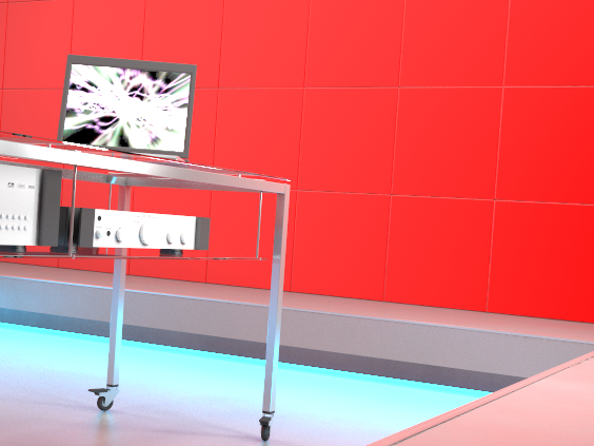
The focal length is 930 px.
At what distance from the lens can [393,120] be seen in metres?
4.35

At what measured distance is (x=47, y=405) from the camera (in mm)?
2734

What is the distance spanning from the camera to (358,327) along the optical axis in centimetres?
352

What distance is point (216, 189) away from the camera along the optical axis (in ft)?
8.38

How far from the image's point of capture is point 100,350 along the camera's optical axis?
12.8ft

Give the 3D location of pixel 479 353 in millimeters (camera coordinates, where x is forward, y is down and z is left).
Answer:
(3283, 465, -651)

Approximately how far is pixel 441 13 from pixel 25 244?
2952mm

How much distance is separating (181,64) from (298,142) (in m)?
2.10

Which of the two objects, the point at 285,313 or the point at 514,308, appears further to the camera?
the point at 514,308

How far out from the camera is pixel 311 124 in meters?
4.56

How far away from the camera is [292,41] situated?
15.2 feet

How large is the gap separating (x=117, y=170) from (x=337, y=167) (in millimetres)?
2675

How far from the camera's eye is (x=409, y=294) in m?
4.28

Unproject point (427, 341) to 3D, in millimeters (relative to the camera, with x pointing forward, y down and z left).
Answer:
(3383, 431, -476)

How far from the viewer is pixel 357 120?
4.44 m

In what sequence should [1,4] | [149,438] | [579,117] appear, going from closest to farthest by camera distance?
[149,438] → [579,117] → [1,4]

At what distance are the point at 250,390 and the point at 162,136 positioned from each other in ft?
3.57

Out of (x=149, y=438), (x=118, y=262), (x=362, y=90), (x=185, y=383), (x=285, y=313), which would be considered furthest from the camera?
(x=362, y=90)

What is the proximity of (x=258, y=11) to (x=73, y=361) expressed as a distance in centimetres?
206

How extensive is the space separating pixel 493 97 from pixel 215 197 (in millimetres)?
1525

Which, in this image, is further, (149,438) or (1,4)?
(1,4)

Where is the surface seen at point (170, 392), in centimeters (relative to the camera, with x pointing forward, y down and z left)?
(305, 55, 41)

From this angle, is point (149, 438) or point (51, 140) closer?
point (51, 140)
